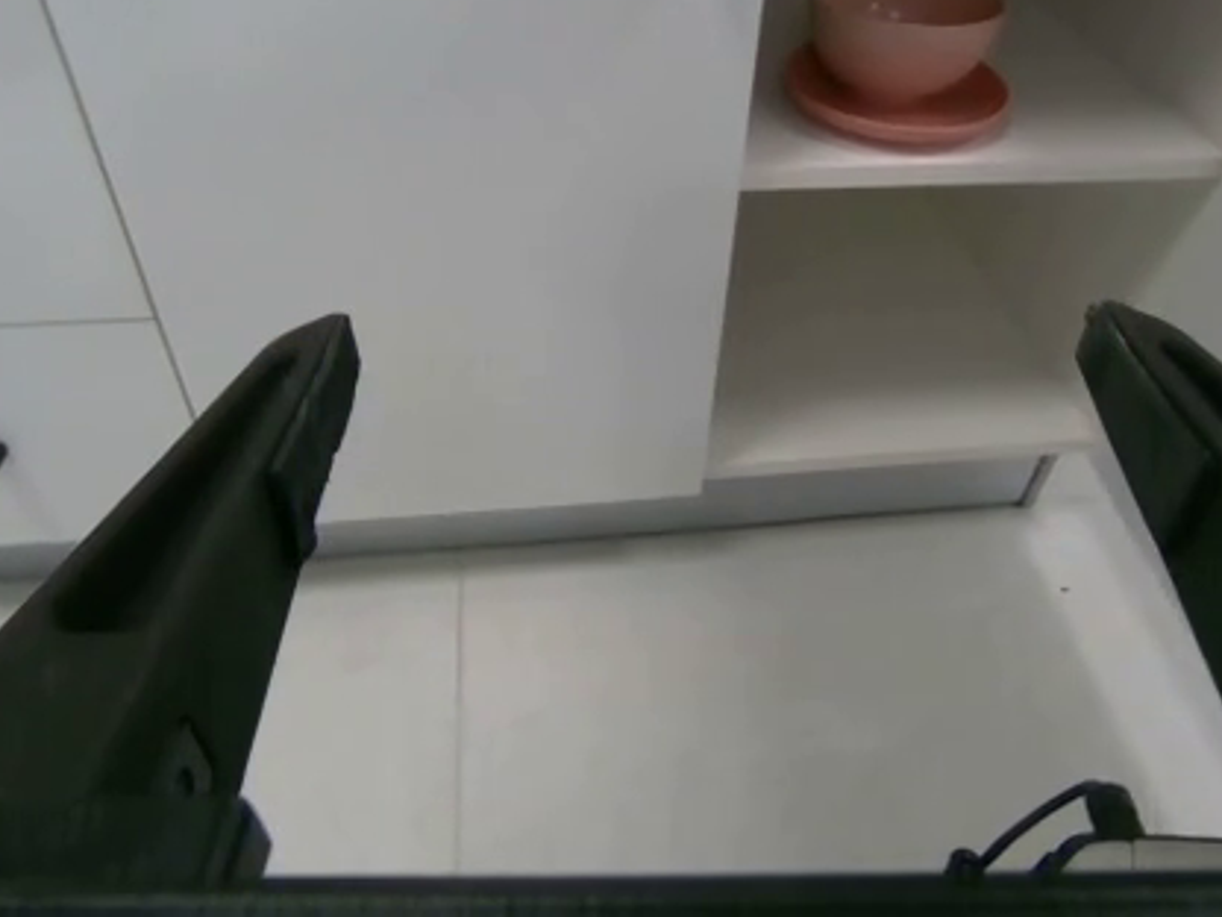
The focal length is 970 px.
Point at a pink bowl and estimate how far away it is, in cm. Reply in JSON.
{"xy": [912, 51], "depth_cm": 66.5}
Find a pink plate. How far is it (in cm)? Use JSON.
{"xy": [959, 119], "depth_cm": 68.5}
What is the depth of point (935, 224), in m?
1.062
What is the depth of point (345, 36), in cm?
53.0
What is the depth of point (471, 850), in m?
0.698
